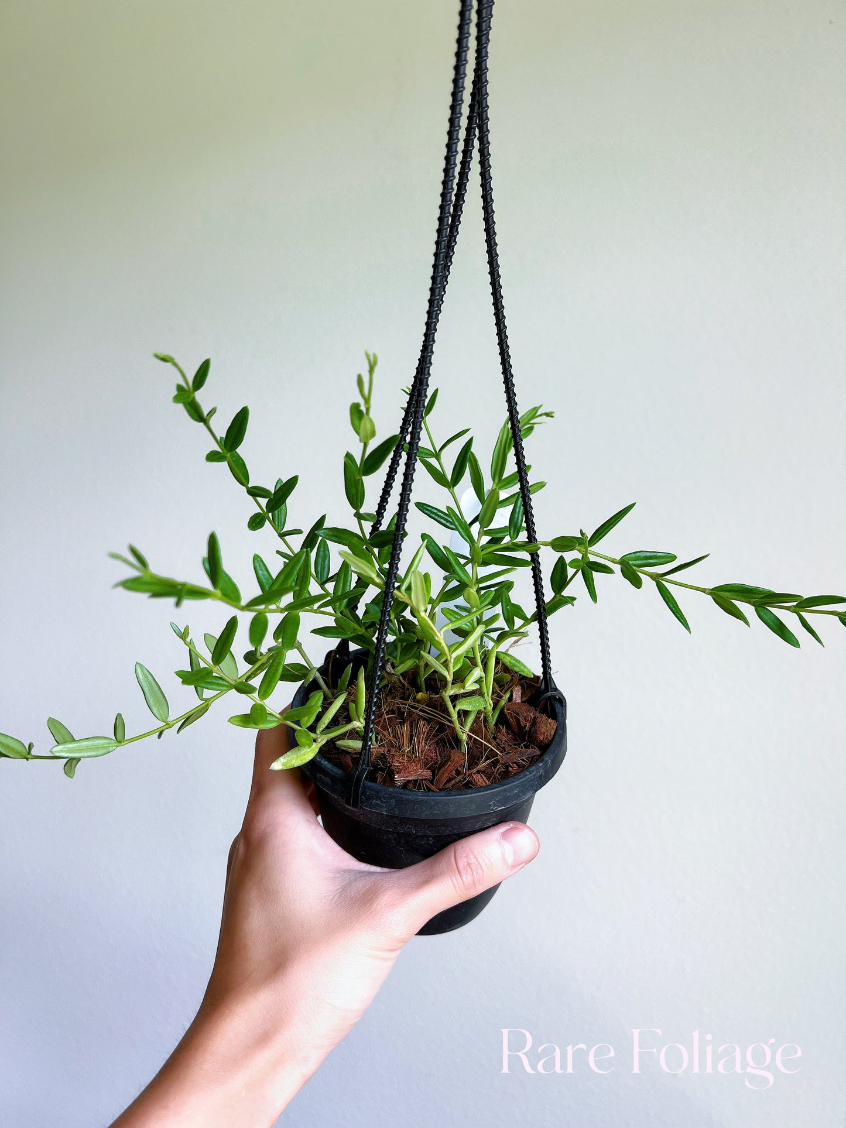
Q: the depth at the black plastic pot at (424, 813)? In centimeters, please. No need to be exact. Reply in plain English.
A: The z-distance from the camera to the black plastic pot at (424, 813) is 51 centimeters.
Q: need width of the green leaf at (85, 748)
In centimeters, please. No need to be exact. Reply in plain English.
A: From the image, the width of the green leaf at (85, 748) is estimated at 1 centimeter.
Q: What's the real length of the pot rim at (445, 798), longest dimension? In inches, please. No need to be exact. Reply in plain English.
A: Taking its longest dimension, the pot rim at (445, 798) measures about 4 inches.
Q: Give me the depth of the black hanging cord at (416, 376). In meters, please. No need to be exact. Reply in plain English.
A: The range from the camera to the black hanging cord at (416, 376) is 0.47 meters.
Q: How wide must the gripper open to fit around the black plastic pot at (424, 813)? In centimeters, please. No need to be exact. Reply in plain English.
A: The span of the black plastic pot at (424, 813) from edge to edge is 13 centimeters.
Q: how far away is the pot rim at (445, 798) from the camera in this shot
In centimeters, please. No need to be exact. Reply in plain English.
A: The range from the camera to the pot rim at (445, 798) is 51 centimeters.
